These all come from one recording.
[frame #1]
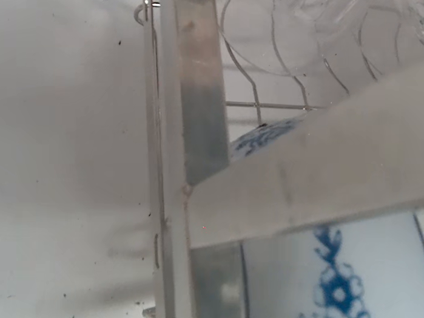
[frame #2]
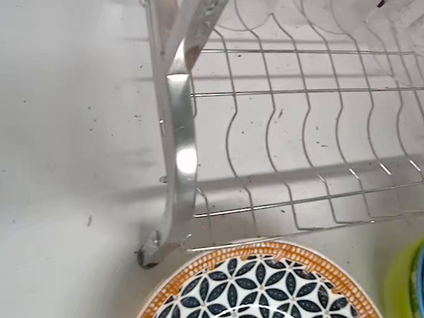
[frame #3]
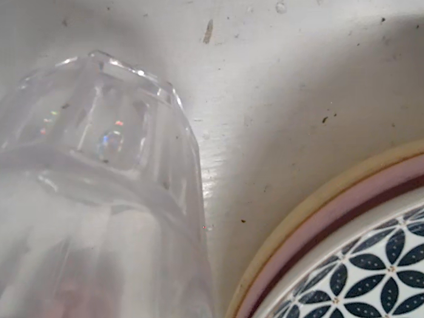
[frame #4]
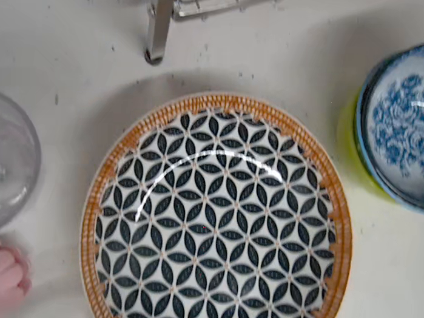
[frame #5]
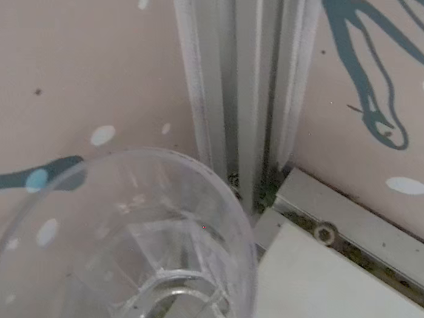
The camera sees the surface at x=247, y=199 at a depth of 9.9 in.
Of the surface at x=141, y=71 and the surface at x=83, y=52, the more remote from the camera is the surface at x=141, y=71.
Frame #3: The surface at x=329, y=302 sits 7.2 in from the camera.
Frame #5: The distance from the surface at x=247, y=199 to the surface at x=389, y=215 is 3.2 in.
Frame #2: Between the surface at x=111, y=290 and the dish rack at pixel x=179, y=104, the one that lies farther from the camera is the surface at x=111, y=290.
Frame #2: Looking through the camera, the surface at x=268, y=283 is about 12.1 in away.
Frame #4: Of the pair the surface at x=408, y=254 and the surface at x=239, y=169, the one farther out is the surface at x=408, y=254.
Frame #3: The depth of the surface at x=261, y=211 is 7.2 in.
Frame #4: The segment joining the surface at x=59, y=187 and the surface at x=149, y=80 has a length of 4.4 in.
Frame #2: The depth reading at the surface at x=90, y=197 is 12.3 in.
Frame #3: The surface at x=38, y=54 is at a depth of 5.8 in.
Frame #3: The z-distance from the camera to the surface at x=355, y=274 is 7.0 in.
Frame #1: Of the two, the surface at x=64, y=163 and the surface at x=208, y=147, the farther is the surface at x=64, y=163.
